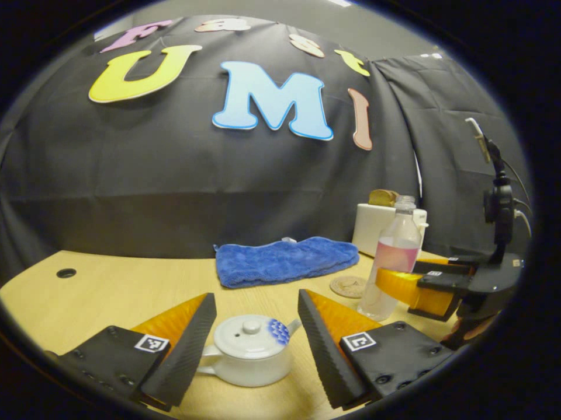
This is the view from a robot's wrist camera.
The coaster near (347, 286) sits 326 millimeters from the camera.
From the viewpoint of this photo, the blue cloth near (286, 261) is 424 millimeters away.
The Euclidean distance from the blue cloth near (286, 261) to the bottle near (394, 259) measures 273 millimeters.
